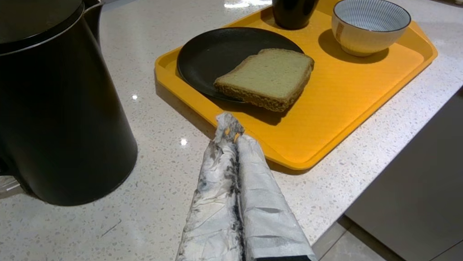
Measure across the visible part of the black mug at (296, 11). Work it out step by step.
Actual size: about 7.2 cm
Edge pixels: (273, 11), (313, 11)
Size in the image = 313 - 273 = 40 px
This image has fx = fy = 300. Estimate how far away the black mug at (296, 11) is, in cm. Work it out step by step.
Depth = focal length * actual size / size in the image = 300 * 7.2 / 40 = 54.0 cm
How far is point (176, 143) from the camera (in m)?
0.378
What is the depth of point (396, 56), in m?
0.491
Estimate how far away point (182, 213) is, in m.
0.315
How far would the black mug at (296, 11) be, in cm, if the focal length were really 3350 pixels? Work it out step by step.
Depth = focal length * actual size / size in the image = 3350 * 7.2 / 40 = 603.0 cm
